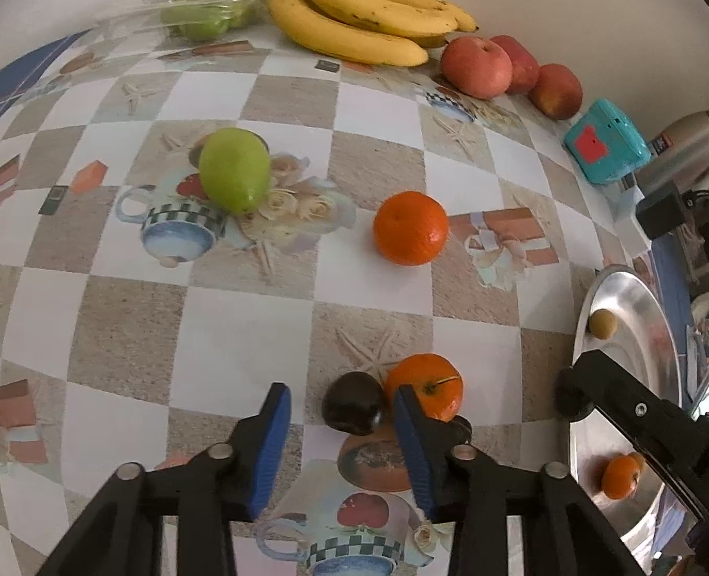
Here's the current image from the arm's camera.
Which object has the greater depth, the spot at 235,161 or the spot at 182,81?
spot at 182,81
Estimate the distance between the camera and the spot at 261,469. In inches, please. Just the number.
2.7
how about the spot at 288,45, is it farther than 19 in from the camera
No.
Please tell me whether the spot at 114,112 or the spot at 376,397 is farther from the camera.
spot at 114,112
What distance separates the spot at 235,161 from the spot at 182,81 in inches? Just the number.
5.6
I need to know if the spot at 291,244 is closer than 10 in to the camera.
Yes.
